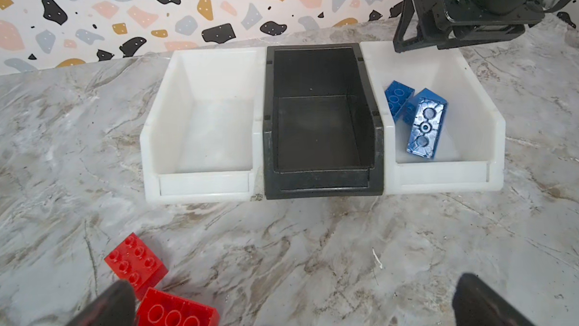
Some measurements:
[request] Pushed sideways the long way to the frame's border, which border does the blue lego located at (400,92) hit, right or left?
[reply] Left.
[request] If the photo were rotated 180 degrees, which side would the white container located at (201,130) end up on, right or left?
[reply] Right.
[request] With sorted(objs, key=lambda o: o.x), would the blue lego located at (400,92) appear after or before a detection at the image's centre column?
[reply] After.
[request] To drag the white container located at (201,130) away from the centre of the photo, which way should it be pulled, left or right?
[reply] Left.
